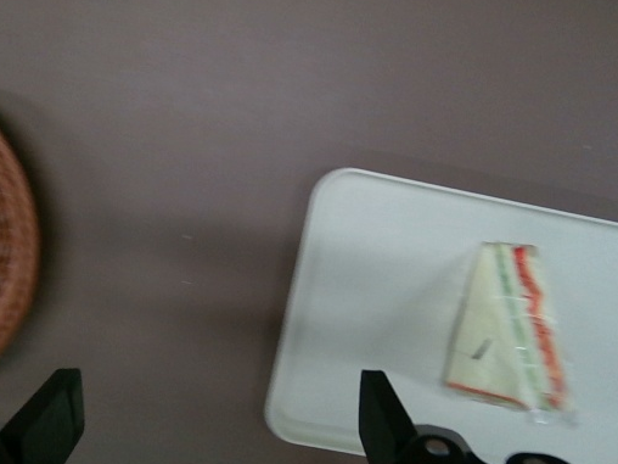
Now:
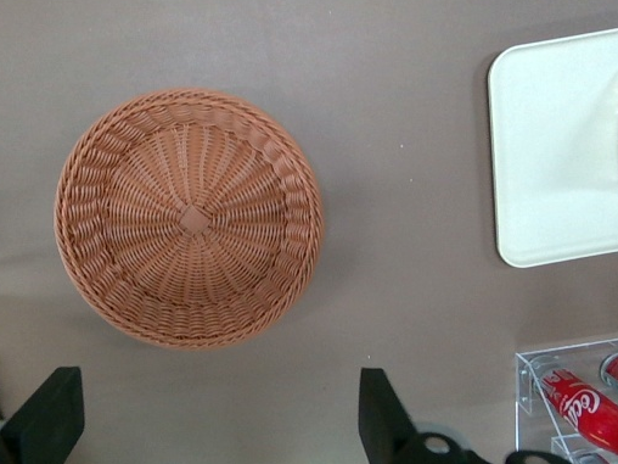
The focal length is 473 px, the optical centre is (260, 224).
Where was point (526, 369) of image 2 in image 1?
out of view
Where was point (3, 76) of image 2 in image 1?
out of view
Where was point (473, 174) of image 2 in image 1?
[265, 305]
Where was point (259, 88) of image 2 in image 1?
[32, 101]
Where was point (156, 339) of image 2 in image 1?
out of view
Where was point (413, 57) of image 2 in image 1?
[231, 135]
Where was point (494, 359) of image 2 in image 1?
out of view
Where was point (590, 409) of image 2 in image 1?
out of view
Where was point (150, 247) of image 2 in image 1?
out of view
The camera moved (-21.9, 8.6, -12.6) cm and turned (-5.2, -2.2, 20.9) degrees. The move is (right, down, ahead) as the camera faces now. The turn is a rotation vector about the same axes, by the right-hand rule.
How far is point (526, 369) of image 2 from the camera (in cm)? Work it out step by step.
In image 1: out of view, so can't triangulate
Depth ≈ 61.5 cm
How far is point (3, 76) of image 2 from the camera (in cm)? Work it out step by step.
In image 1: out of view, so can't triangulate
Depth ≈ 53.1 cm
